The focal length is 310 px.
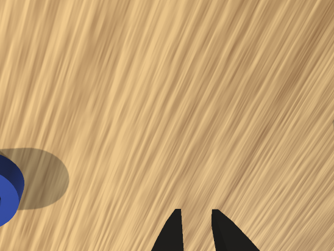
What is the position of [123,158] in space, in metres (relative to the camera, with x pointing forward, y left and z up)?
(0.234, 0.033, -0.025)

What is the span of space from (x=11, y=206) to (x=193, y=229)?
15.5cm

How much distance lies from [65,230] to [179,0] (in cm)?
19.7

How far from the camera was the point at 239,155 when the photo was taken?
25.6cm

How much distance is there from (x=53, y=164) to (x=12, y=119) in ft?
0.142

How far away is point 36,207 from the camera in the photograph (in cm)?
23.8

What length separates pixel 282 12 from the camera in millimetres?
206

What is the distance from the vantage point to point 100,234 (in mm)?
264

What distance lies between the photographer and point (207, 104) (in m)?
0.227

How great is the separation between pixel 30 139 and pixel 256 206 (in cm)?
20.5

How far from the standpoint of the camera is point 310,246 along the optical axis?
13.22 inches

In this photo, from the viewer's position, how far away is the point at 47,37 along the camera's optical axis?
0.183 m

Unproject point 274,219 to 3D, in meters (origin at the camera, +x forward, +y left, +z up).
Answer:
(0.303, -0.106, -0.093)

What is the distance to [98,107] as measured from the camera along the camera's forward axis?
8.29 inches

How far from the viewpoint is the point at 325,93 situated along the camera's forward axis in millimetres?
246

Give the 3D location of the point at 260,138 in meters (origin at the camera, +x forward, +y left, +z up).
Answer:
(0.253, -0.077, -0.011)

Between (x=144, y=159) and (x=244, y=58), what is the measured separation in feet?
0.347
